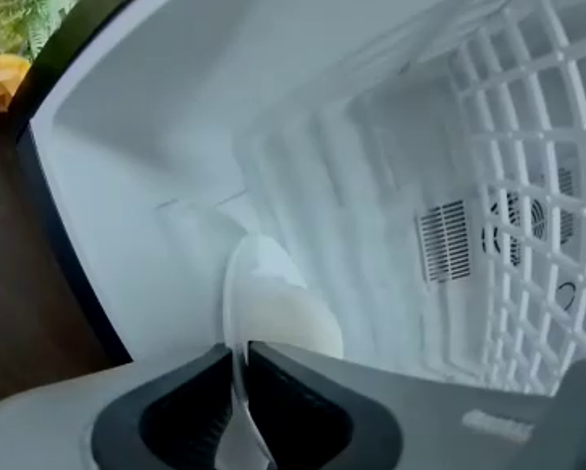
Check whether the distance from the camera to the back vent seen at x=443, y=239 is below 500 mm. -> yes
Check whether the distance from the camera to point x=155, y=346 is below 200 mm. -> yes
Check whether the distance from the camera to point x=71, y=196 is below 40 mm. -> no
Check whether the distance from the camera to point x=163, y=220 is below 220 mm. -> yes
